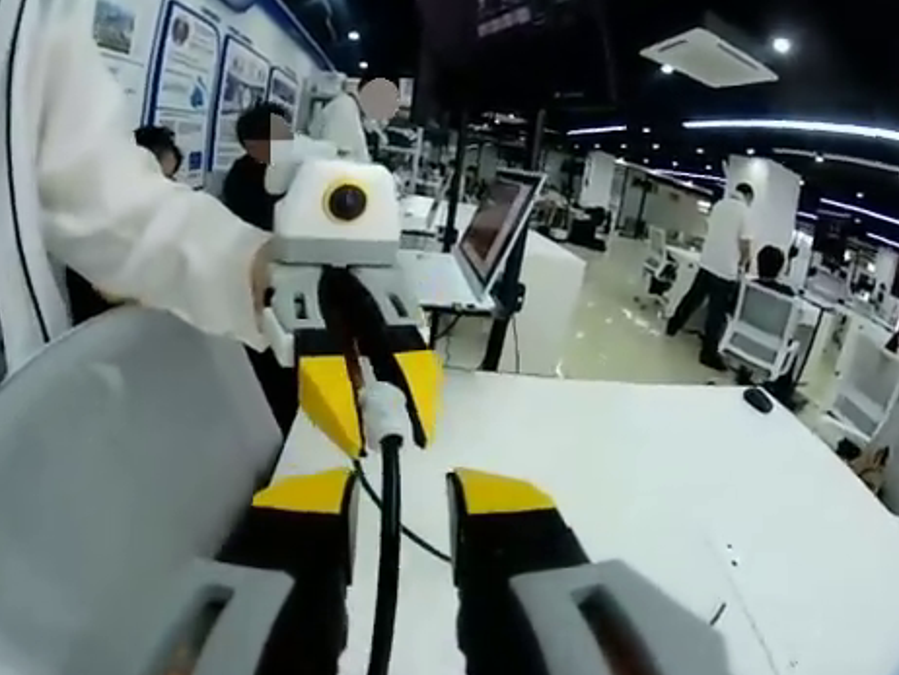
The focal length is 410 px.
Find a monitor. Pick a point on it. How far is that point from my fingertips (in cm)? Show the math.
Where the fingertips would meet: pixel (419, 477), depth ≈ 12.5 cm
Monitor: pixel (501, 218), depth ≈ 77.3 cm
Ahead = object depth - fingertip depth = 77.3 - 12.5 = 64.8 cm
Right of the fingertips ≈ 17.7 cm
Down from the fingertips ≈ -20.0 cm
Total distance = sqrt(ahead^2 + right^2 + down^2) = sqrt(64.8^2 + 17.7^2 + (-20.0)^2) = 70.1 cm
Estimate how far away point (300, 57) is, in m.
3.644
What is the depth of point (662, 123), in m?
4.387
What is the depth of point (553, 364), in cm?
229.0
